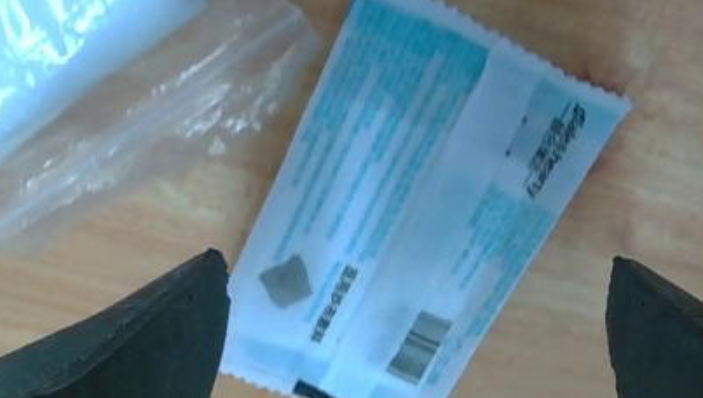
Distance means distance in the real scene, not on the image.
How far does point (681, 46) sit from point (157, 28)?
101mm

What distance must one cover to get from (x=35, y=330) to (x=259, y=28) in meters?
0.099

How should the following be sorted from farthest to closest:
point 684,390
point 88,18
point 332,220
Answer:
point 332,220 > point 88,18 > point 684,390

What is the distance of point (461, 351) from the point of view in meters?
0.178

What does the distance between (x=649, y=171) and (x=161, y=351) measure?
10.5 centimetres

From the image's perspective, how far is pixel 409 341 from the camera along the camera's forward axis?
178 mm

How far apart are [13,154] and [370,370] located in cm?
9.3

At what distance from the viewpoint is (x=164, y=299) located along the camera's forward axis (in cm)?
11.8

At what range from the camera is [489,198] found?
0.526 ft

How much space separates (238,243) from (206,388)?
43 millimetres

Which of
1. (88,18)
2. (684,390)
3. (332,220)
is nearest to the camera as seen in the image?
(684,390)

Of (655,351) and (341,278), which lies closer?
(655,351)

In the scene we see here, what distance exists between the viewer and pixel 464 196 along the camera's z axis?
16.1 cm

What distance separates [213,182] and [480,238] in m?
0.060

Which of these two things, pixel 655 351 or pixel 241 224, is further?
pixel 241 224

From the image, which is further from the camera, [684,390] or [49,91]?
[49,91]

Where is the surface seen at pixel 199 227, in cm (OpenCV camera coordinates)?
(-3.4, 0.6, 17.5)

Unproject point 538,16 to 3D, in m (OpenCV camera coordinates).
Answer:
(0.037, -0.036, 0.146)

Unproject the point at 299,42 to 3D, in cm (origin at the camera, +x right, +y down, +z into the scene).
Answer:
(-1.0, -3.0, 14.7)

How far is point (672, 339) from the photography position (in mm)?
109

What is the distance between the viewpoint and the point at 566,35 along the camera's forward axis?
147mm

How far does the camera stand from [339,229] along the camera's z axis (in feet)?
0.552

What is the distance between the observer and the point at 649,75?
148 millimetres
